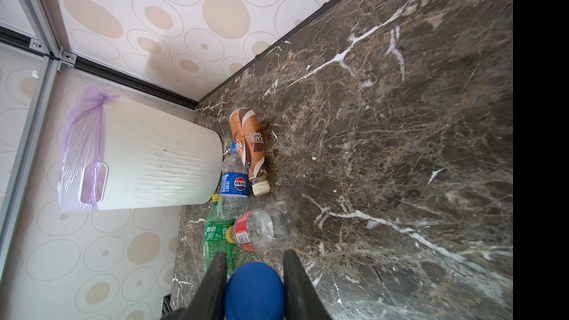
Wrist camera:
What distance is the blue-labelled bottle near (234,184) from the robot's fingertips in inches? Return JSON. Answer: {"estimate_in": 10.5}
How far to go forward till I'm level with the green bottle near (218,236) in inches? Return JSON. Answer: {"estimate_in": 8.1}
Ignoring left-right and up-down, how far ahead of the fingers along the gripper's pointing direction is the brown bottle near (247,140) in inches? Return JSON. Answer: {"estimate_in": 10.0}
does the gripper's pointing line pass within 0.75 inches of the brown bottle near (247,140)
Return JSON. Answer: {"estimate": false}
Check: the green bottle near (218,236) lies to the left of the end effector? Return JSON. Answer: {"estimate": true}
